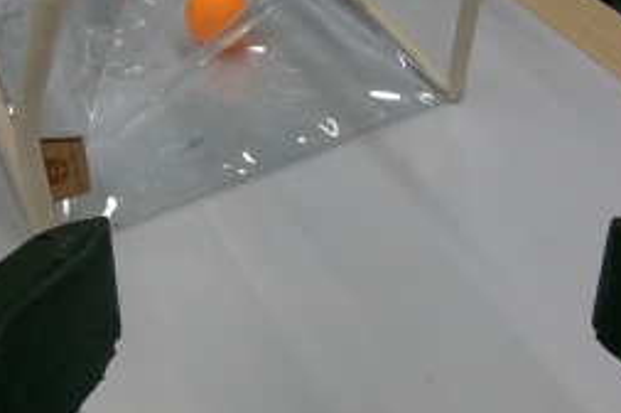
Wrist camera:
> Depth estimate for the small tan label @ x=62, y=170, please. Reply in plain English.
The depth of the small tan label @ x=62, y=170 is 0.232m.
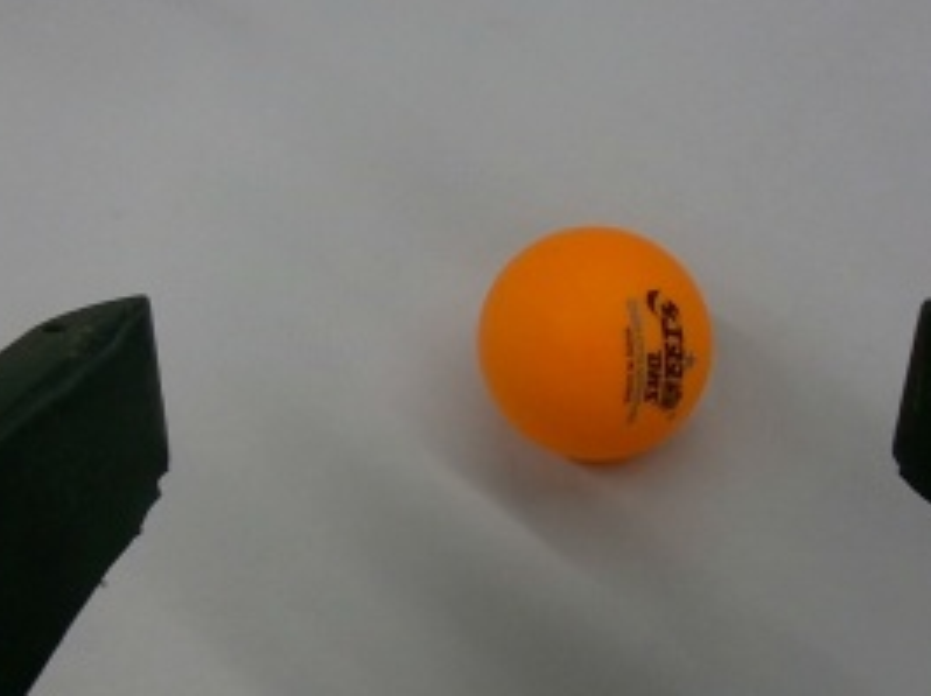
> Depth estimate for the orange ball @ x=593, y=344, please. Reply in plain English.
The depth of the orange ball @ x=593, y=344 is 0.114m.
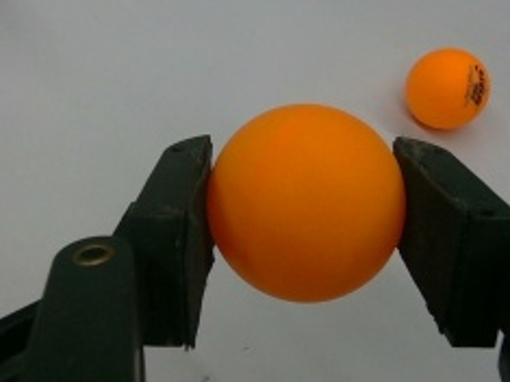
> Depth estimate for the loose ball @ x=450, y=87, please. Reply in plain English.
The depth of the loose ball @ x=450, y=87 is 0.219m.
